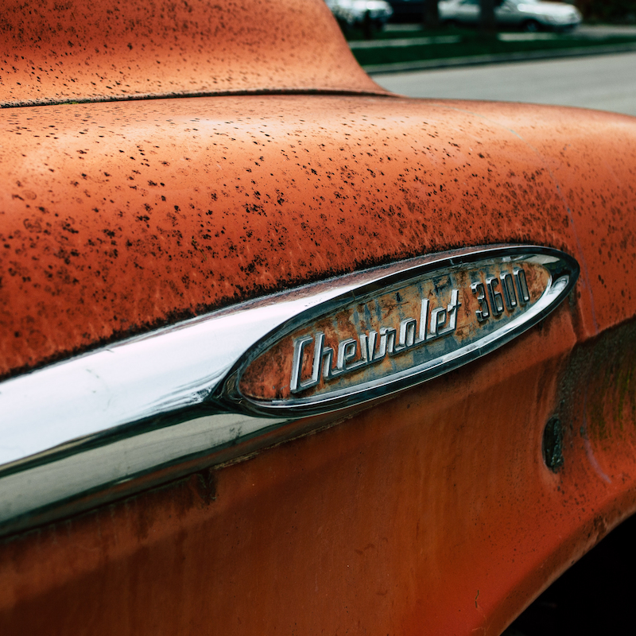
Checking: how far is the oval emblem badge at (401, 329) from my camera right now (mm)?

643

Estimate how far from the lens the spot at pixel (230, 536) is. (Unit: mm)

629

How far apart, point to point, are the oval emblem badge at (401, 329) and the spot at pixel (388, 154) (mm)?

107

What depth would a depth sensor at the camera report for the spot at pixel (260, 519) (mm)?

632

